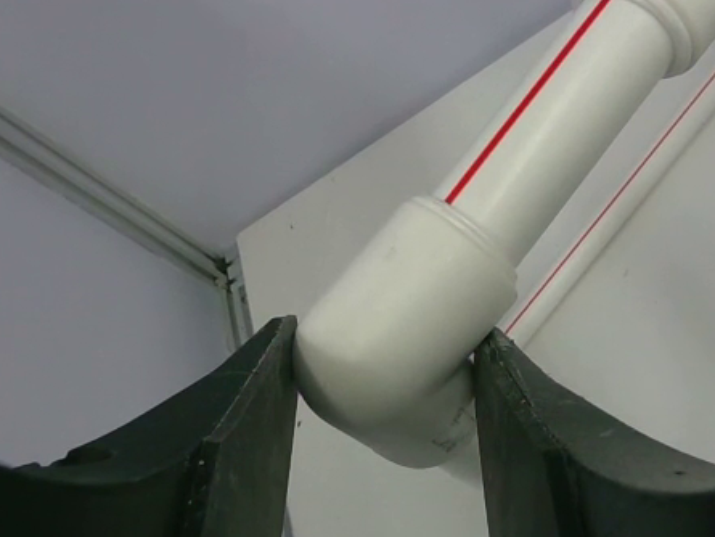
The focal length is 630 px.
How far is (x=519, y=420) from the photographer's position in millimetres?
94

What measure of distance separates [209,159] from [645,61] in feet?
2.133

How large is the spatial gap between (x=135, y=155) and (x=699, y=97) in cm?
57.8

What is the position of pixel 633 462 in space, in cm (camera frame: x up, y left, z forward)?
(-2.2, -3.2, 7.1)

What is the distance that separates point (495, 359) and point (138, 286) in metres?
0.653

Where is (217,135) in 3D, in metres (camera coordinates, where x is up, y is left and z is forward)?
(0.150, 0.157, 0.712)

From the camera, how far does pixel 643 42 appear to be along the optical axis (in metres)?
0.131

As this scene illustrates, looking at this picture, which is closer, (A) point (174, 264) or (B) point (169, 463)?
(B) point (169, 463)

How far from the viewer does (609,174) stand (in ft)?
1.860

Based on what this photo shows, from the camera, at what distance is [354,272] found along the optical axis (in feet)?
0.458

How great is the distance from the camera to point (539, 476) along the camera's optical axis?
0.081 m

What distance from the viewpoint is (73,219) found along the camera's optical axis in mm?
677

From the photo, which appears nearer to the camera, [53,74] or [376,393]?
[376,393]

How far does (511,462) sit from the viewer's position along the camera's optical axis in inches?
3.97

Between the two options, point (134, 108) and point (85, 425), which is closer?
point (85, 425)

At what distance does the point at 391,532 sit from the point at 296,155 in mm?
440

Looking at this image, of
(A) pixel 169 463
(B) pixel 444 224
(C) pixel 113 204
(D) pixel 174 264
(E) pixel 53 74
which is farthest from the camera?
(D) pixel 174 264

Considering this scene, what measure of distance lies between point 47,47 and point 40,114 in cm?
7.6

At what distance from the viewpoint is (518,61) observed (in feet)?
2.284

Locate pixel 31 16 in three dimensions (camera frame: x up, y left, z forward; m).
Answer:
(0.226, 0.293, 0.568)

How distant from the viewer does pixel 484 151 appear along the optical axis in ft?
0.442

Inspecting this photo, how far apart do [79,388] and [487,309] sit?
51.7 cm

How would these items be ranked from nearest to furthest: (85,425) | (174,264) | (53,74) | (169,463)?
(169,463) → (85,425) → (53,74) → (174,264)
